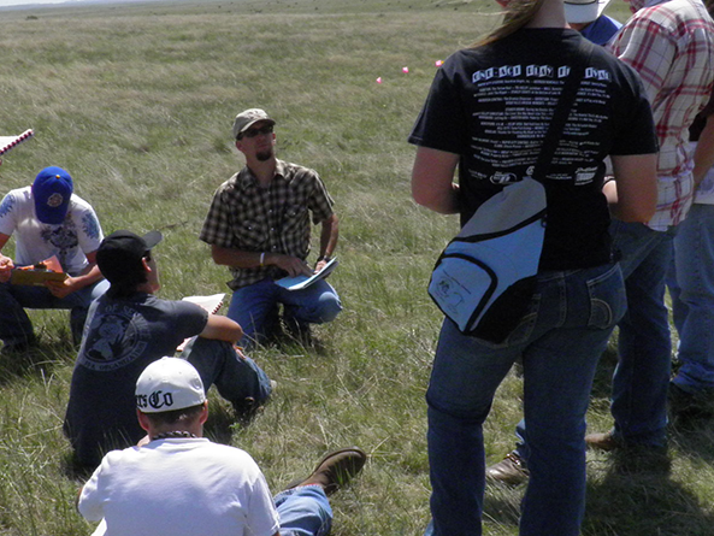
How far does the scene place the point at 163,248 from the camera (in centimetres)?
808

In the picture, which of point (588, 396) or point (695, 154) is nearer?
point (588, 396)

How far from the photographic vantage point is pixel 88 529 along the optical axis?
3618mm

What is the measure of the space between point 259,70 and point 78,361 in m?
18.7

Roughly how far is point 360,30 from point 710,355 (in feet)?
102

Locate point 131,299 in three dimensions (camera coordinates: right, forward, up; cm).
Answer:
(-102, 415, -14)

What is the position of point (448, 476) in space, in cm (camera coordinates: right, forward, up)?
(28, 288, -64)

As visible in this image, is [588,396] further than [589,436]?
No

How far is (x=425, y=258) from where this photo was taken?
7890mm

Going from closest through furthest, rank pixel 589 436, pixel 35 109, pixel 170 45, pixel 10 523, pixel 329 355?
pixel 10 523
pixel 589 436
pixel 329 355
pixel 35 109
pixel 170 45

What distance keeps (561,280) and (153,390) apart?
1.29m

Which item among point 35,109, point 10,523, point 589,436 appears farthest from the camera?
point 35,109

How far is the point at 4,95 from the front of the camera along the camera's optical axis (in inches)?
670

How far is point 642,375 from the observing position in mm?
4278

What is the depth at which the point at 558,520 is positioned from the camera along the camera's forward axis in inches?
112

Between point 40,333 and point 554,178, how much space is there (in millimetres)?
4240

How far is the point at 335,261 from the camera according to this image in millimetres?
5879

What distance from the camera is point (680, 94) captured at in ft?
12.3

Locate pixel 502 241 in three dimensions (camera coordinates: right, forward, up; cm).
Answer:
(39, 254, 7)

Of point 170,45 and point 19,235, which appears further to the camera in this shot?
point 170,45

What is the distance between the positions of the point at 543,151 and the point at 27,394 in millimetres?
3501

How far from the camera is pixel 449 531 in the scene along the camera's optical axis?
117 inches

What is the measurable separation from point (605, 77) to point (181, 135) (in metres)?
11.9
